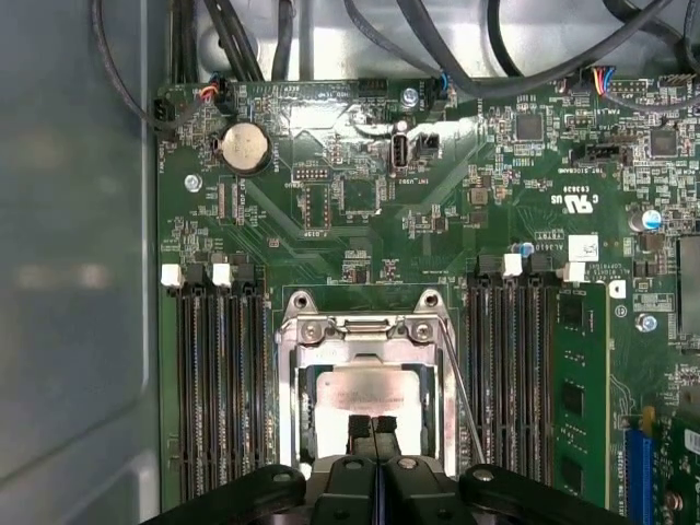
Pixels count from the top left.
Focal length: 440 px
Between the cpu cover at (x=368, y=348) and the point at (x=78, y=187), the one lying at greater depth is the cpu cover at (x=368, y=348).
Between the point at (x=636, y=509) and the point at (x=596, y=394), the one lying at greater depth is the point at (x=636, y=509).
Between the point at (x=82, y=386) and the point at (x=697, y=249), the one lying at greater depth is the point at (x=697, y=249).
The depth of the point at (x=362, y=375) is eighteen centimetres.
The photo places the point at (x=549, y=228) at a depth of nineteen centimetres.
